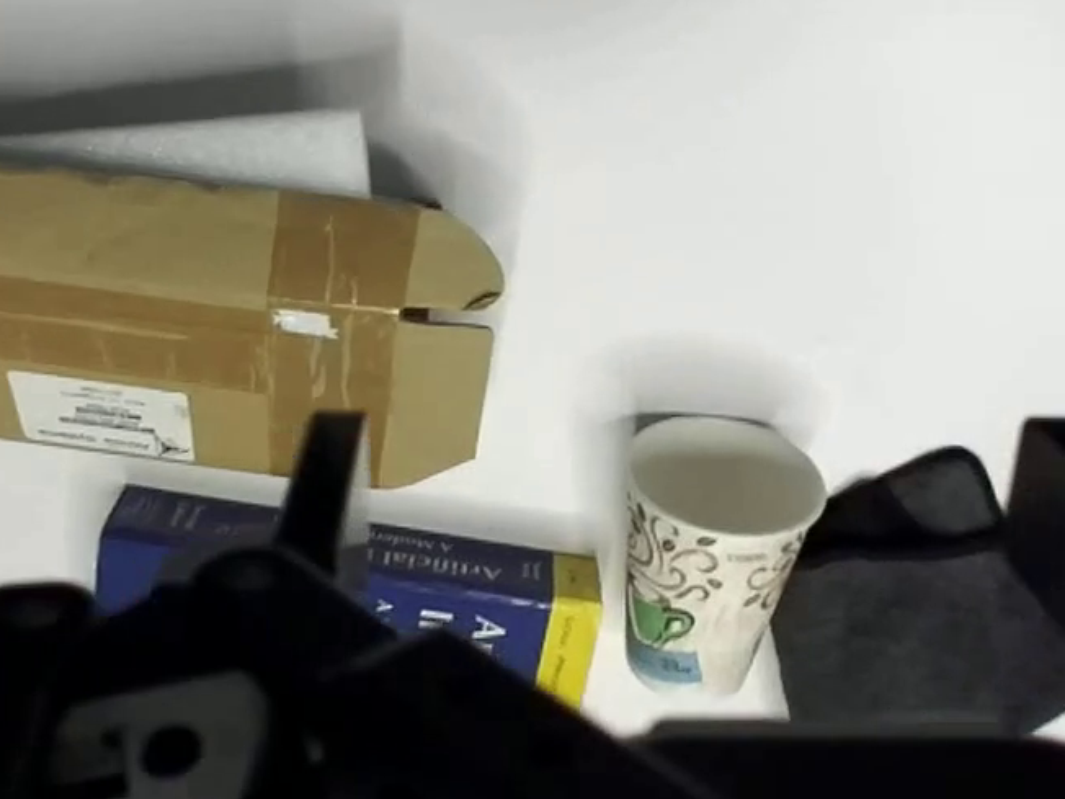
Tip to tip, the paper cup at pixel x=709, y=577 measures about 5.2 in.
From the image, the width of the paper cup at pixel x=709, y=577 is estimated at 3.0 in.
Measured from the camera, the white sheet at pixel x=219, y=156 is 18.1 in away.
